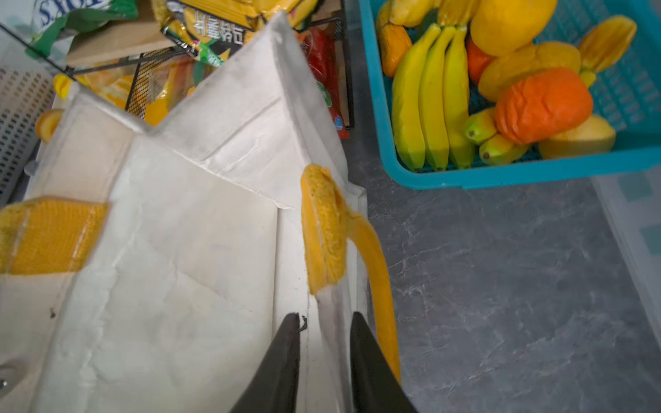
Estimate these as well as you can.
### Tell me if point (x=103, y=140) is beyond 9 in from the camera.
no

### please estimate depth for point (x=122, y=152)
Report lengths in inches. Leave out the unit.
5.7

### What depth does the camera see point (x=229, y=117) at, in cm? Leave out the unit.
15.4

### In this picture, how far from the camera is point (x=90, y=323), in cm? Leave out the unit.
14.0

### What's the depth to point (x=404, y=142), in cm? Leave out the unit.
28.7

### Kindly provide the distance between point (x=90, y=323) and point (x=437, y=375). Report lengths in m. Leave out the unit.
0.300

